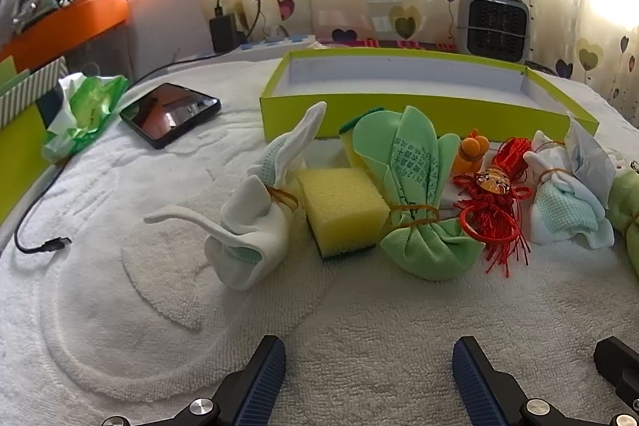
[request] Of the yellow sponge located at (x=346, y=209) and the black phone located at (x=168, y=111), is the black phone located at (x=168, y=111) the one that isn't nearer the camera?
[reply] yes
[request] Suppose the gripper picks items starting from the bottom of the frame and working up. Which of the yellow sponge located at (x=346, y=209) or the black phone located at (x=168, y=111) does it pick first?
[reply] the yellow sponge
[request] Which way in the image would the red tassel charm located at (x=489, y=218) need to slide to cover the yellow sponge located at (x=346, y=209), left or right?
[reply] left
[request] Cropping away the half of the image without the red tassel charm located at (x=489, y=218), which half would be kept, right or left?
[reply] right
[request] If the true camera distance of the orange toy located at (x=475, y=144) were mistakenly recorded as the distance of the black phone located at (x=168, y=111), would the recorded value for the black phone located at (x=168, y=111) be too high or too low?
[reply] too low
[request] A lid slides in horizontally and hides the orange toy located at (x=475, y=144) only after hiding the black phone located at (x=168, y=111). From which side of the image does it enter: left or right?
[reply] left
